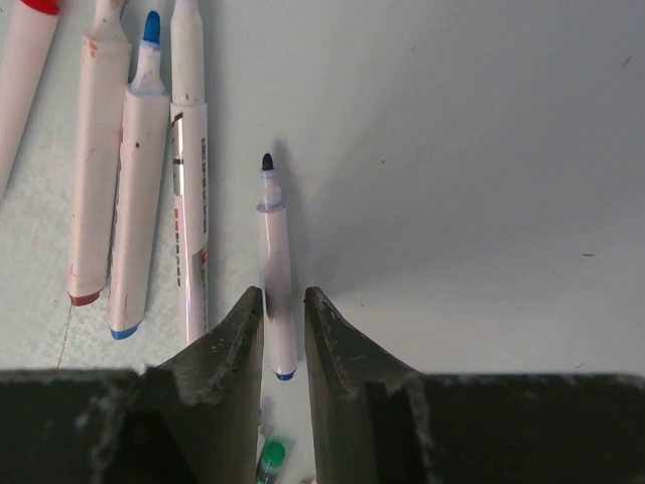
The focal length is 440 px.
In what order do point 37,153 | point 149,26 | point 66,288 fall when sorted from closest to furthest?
1. point 149,26
2. point 37,153
3. point 66,288

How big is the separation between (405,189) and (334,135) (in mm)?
27

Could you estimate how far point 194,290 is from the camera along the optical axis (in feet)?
0.478

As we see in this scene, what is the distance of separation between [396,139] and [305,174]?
0.028 metres

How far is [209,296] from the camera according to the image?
0.511 ft

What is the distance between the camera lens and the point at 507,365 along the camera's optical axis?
0.542 ft

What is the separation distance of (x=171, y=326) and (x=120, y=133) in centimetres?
7.8

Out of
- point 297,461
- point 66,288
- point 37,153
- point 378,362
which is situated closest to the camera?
point 378,362

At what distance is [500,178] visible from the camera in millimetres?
129

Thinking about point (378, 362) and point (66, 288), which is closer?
point (378, 362)

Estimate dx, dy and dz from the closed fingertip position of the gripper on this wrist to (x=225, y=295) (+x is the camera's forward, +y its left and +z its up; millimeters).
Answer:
(7, 22, -2)

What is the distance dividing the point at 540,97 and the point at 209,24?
0.292 ft

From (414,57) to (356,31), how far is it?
1.7cm

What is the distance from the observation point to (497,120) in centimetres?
12.1

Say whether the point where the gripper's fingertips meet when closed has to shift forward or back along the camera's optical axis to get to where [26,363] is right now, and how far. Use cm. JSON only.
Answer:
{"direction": "forward", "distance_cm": 3.3}

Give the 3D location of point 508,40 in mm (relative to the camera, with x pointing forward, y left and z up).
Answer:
(111, -46, 50)

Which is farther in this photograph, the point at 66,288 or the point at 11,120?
the point at 66,288

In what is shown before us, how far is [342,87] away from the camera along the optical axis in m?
0.118

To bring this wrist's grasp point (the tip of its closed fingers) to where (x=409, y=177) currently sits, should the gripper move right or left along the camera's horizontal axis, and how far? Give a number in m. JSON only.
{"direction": "right", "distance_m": 0.039}

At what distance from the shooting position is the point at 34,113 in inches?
4.87

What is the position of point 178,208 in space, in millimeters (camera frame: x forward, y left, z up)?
(130, 44, 10)

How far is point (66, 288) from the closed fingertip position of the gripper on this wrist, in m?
0.085

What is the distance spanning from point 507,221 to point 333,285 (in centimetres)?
5.8

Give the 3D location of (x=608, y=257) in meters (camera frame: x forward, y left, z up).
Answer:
(0.141, -0.088, -0.005)

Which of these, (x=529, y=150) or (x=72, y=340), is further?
(x=72, y=340)

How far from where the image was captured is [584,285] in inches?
5.77

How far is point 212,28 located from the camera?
0.367ft
